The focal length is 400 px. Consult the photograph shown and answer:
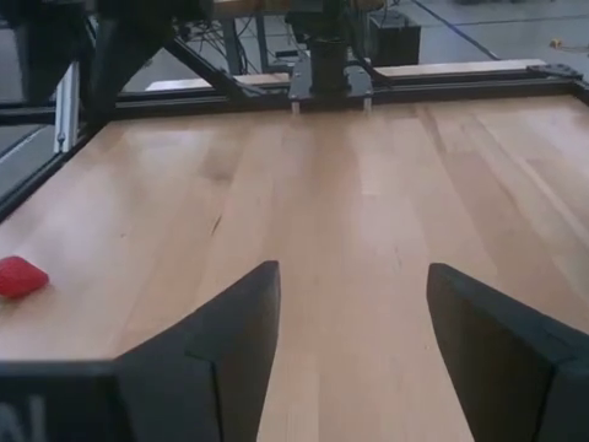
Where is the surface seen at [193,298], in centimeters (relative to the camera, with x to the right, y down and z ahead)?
(-7.9, 6.1, 31.6)

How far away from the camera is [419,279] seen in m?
0.307

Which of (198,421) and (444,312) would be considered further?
(444,312)

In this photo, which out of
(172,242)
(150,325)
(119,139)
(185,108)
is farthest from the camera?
(185,108)

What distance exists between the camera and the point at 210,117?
0.633m

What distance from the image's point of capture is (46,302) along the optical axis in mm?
330

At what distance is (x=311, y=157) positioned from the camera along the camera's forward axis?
19.22 inches

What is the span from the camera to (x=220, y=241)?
373 millimetres

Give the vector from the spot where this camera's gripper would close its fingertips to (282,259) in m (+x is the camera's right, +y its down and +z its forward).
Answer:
(-0.027, 0.015, 0.235)

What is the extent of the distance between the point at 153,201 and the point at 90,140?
242mm

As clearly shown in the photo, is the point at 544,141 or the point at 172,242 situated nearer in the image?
the point at 172,242

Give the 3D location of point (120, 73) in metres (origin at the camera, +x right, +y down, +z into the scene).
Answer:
(-0.122, -0.104, 0.286)

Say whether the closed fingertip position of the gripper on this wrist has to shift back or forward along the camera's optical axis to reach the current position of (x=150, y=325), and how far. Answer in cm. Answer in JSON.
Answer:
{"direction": "forward", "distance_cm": 18.9}

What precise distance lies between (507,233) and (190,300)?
0.899 ft

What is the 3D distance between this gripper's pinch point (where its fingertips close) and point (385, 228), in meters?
0.262

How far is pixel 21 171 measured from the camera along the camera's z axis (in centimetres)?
52.4

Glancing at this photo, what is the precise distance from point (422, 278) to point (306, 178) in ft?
0.627

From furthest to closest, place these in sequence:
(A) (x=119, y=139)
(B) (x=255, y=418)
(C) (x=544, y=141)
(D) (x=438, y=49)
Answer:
(D) (x=438, y=49) → (A) (x=119, y=139) → (C) (x=544, y=141) → (B) (x=255, y=418)

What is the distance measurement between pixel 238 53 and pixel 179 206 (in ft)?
5.534

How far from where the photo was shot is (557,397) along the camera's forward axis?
0.058 meters

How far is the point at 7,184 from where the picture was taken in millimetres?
497

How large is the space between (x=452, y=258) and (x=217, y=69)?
0.460 meters

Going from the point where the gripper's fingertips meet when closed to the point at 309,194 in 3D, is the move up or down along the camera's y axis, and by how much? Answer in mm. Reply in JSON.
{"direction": "up", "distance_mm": 46}

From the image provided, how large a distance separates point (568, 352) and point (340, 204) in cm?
34.6

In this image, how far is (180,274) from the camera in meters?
0.341

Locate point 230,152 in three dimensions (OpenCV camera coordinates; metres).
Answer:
(-0.083, -0.088, 0.522)

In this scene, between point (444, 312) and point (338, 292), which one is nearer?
point (444, 312)
